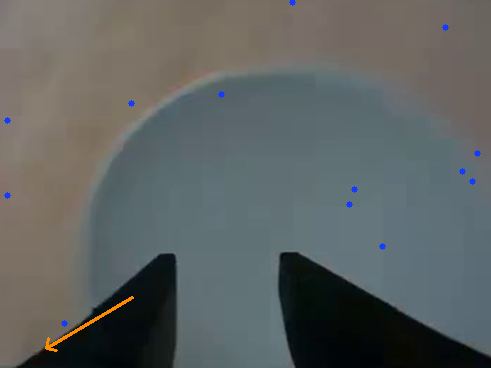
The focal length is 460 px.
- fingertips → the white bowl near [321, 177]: 151 millimeters
